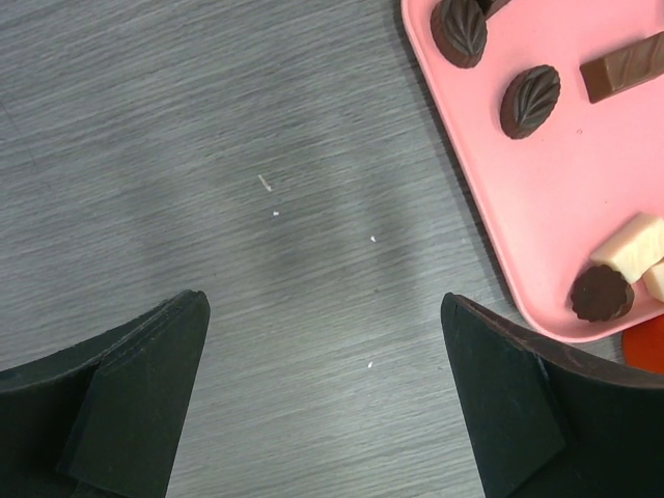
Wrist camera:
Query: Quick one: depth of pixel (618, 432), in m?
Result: 0.060 metres
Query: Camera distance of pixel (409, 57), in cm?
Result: 21.4 centimetres
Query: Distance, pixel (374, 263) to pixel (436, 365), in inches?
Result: 2.7 inches
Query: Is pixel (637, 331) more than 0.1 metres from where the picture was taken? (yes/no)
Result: yes
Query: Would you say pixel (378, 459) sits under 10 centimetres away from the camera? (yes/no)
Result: no
